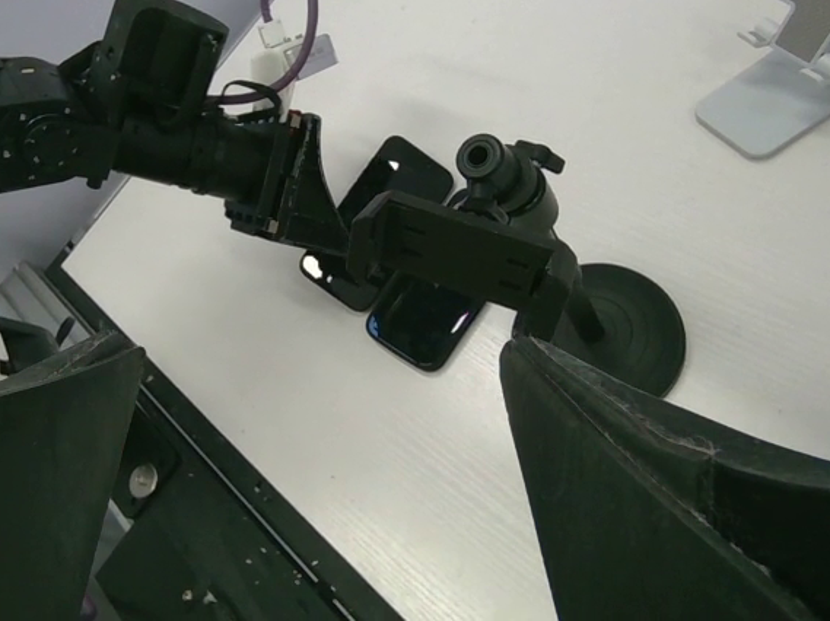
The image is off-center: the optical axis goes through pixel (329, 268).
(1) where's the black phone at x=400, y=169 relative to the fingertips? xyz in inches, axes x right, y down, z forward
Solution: (2.7, -4.3, 16.8)
